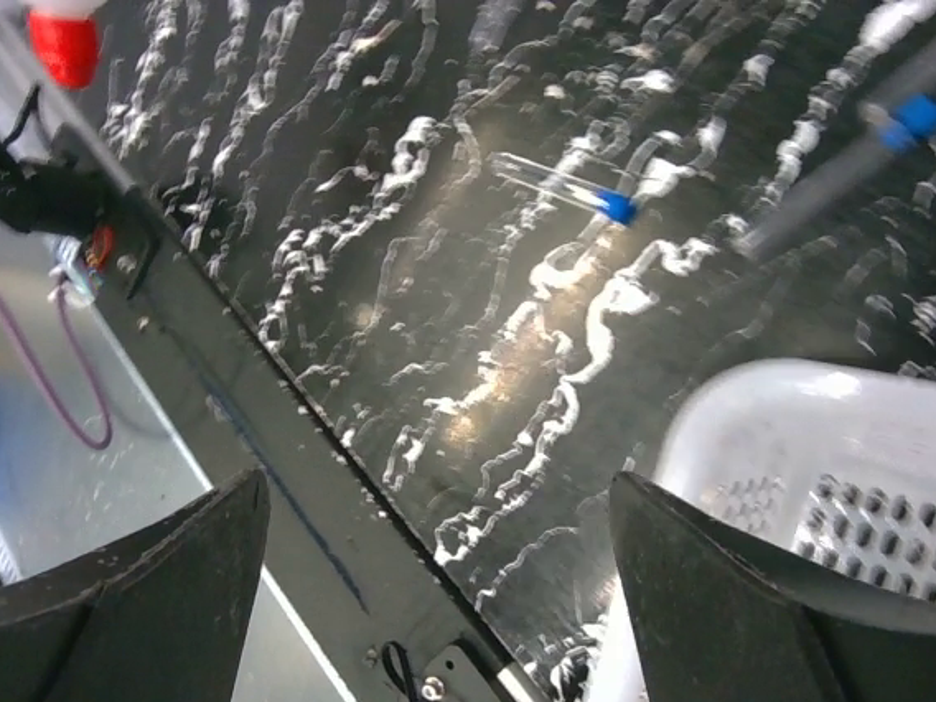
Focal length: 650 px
If a tag for the gripper must sit beside it facing away from the white squeeze bottle at column 63, row 32, should it go on the gripper's right or left side?
Answer:
right
Which half of the photo could be discarded by mistake without losing the part of the white basket at column 836, row 462, right or left?
Answer:
left
